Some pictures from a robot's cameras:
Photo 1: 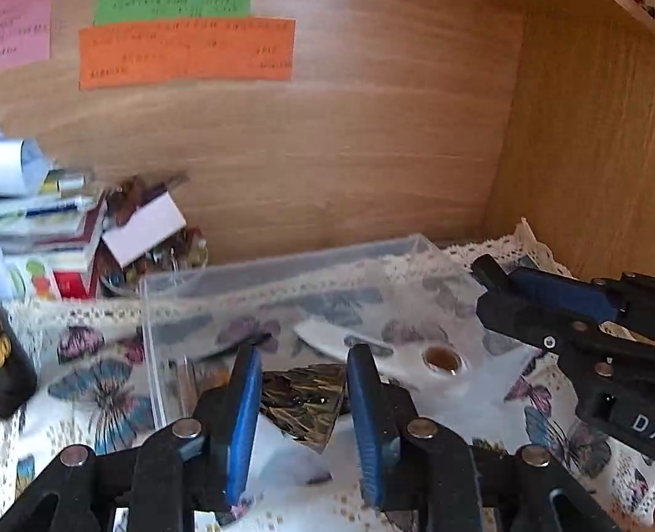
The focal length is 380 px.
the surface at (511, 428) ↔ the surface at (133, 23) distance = 474 mm.
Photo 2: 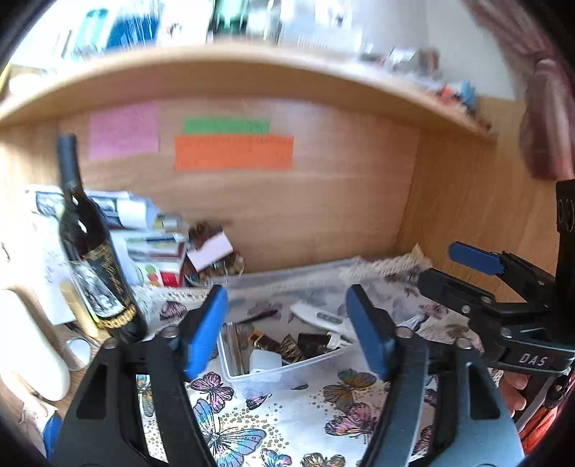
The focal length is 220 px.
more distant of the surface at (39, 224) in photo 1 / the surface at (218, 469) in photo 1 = The surface at (39, 224) in photo 1.
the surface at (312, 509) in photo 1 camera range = 199 mm.
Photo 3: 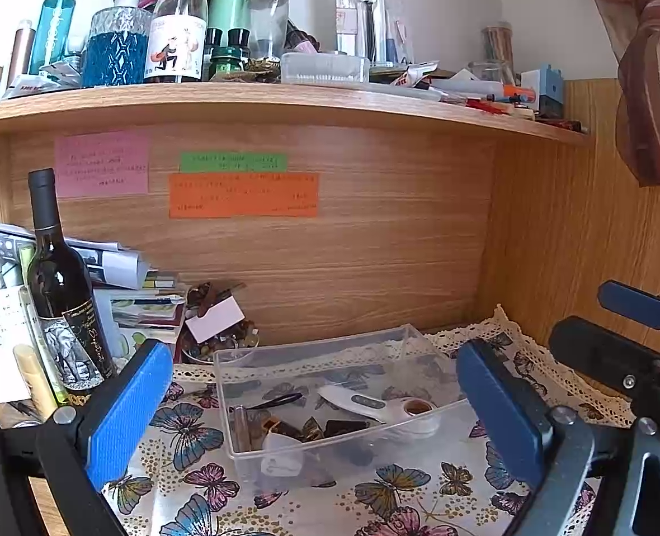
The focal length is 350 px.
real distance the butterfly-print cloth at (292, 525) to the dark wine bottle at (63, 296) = 286 mm.
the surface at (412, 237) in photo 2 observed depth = 487 mm.
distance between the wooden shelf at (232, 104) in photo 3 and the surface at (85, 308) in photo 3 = 230 mm.
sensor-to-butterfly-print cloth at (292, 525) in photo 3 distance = 232 mm.
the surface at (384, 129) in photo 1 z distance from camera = 412 mm.
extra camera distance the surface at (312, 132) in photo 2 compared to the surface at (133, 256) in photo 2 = 128 mm.
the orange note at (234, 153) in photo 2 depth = 351 mm.
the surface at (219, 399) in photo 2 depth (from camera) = 188 mm.
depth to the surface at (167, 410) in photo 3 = 336 mm.
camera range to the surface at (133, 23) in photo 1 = 251 mm.
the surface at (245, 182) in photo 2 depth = 381 mm.
